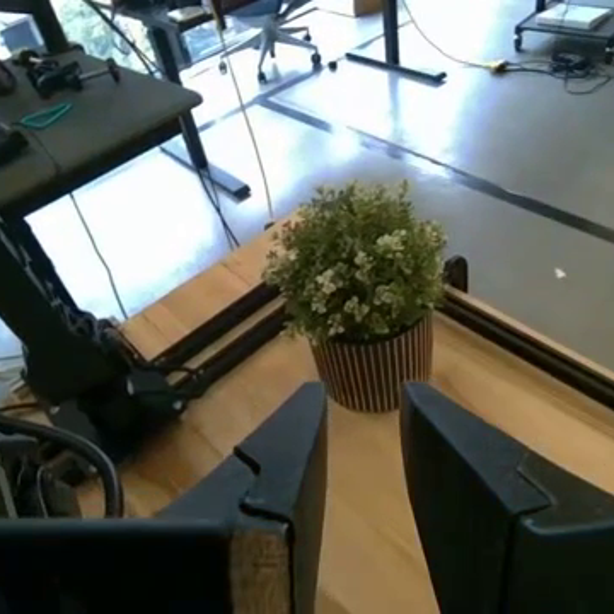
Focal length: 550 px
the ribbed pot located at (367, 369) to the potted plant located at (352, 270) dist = 118 millimetres
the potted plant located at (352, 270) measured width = 142 millimetres
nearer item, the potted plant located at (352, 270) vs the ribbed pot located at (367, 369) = The potted plant
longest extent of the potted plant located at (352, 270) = 235 millimetres
